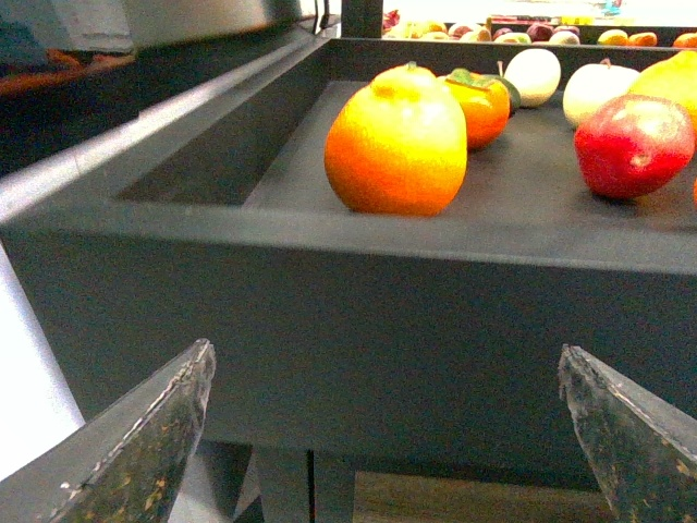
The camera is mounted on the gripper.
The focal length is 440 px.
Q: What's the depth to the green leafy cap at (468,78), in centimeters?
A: 40.8 cm.
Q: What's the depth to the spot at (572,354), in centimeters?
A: 9.8 cm.
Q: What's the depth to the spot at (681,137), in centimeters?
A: 29.2 cm.
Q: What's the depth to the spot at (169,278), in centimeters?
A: 14.5 cm.
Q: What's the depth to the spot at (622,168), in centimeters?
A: 30.1 cm.
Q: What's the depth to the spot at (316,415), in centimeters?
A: 17.1 cm.
